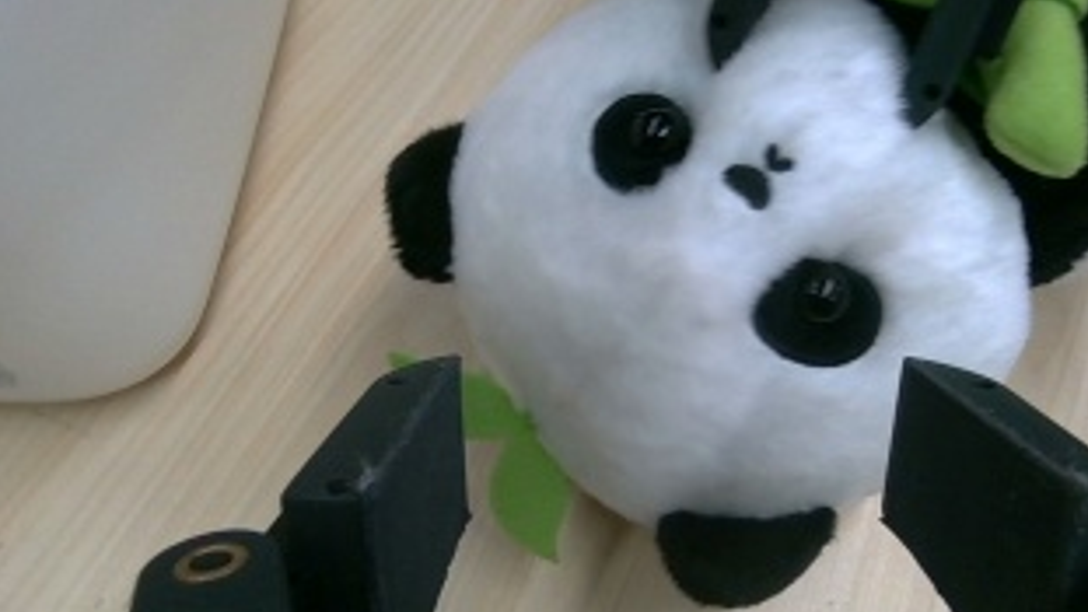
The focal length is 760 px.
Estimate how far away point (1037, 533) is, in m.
0.073
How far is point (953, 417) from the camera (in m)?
0.087
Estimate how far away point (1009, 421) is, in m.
0.081
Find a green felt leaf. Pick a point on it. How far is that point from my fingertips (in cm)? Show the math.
Where the fingertips would meet: pixel (677, 410), depth ≈ 11.4 cm
Green felt leaf: pixel (533, 484), depth ≈ 20.3 cm
Forward = object depth − fingertip depth = 20.3 − 11.4 = 8.9 cm
Right of the fingertips ≈ -3.1 cm
Down from the fingertips ≈ 2.6 cm
Distance = √(forward² + right² + down²) = √(8.9² + (-3.1)² + 2.6²) = 9.8 cm
